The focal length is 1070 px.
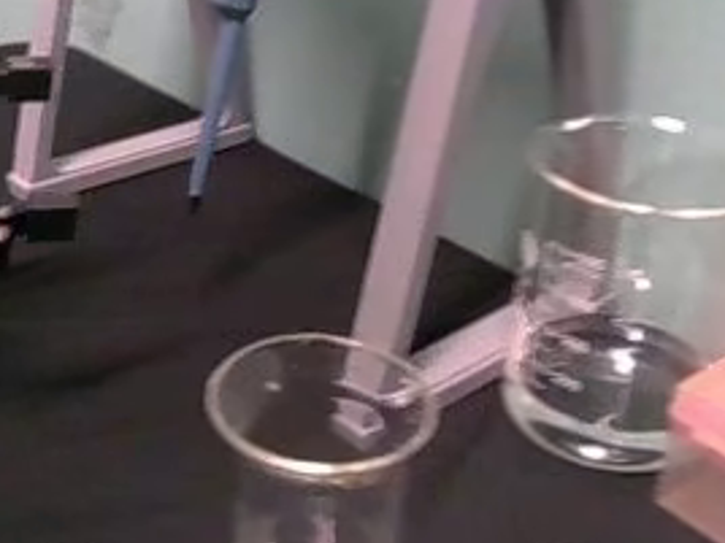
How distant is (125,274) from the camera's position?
1.784ft

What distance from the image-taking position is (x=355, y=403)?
240 mm

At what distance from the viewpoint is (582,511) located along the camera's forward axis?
1.355 ft

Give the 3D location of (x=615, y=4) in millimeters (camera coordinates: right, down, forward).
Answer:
(110, -118, 476)

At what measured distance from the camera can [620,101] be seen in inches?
19.25

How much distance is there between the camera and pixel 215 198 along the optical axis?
2.060 ft

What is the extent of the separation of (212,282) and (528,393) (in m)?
0.182

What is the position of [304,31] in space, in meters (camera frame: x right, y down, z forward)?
(-0.036, -0.146, 0.642)

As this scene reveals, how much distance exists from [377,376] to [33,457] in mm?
227

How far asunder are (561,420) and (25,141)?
351 millimetres

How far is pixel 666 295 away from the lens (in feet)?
1.287

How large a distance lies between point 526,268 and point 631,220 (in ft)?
0.193

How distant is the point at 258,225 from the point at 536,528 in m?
0.261

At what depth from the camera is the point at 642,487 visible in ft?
1.398

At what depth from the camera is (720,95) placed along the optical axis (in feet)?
1.485

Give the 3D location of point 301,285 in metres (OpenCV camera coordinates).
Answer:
(-0.032, 0.007, 0.544)

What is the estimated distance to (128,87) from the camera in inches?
30.95

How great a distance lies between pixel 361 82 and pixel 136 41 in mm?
259
